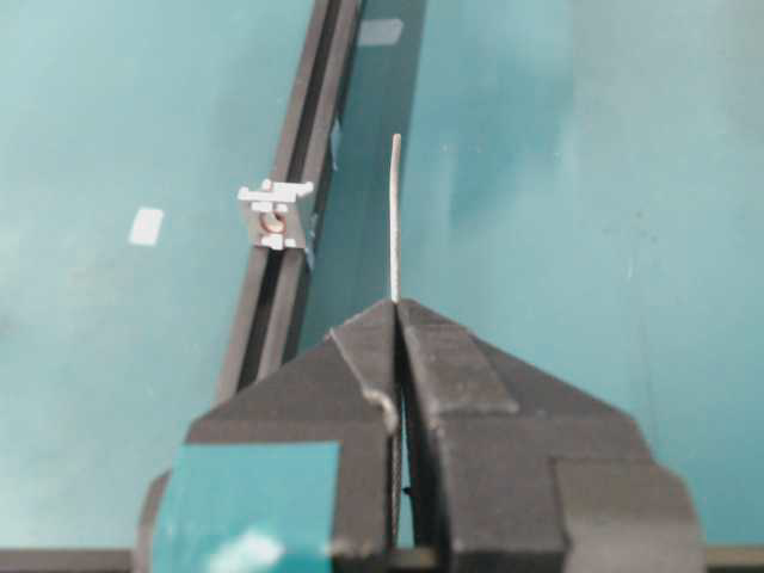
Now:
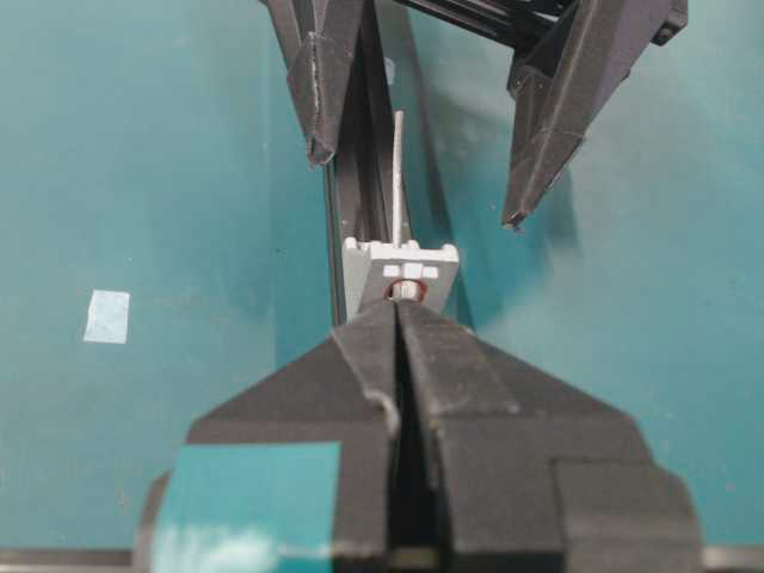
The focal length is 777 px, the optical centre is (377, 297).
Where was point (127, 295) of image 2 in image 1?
[161, 212]
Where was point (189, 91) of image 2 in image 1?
[236, 59]
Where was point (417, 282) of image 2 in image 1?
[276, 214]
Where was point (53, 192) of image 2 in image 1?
[129, 141]
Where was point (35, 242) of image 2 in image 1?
[112, 176]
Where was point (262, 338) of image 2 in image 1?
[241, 245]
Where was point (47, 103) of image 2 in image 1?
[137, 74]
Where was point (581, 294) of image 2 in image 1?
[496, 220]
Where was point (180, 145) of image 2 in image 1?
[220, 103]
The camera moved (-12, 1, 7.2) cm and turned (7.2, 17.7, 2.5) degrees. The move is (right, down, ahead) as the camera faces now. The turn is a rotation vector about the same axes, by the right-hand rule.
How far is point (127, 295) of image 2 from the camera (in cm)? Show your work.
In image 1: (161, 212)
Lens distortion: small
Corrected for the turn = (161, 212) rotated by (-7.2, -17.7, -2.5) degrees = (-132, 322)
Parallax in x = -132 - 127 = -259 px
Pixels from centre = -132 - 377 = -509 px
Depth = (focal length * move right - pixels from centre * move ahead) / parallax = (777 * (-12) - (-509) * 7.2) / (-259) = (-9324 - (-3664.8)) / (-259) = -5659.2 / (-259) = 21.9 cm
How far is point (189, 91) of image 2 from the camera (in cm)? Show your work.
In image 1: (236, 59)
Lens distortion: small
Corrected for the turn = (236, 59) rotated by (-7.2, -17.7, -2.5) degrees = (-36, 155)
Parallax in x = -36 - 189 = -225 px
Pixels from centre = -36 - 377 = -413 px
Depth = (focal length * move right - pixels from centre * move ahead) / parallax = (777 * (-12) - (-413) * 7.2) / (-225) = (-9324 - (-2973.6)) / (-225) = -6350.4 / (-225) = 28.2 cm
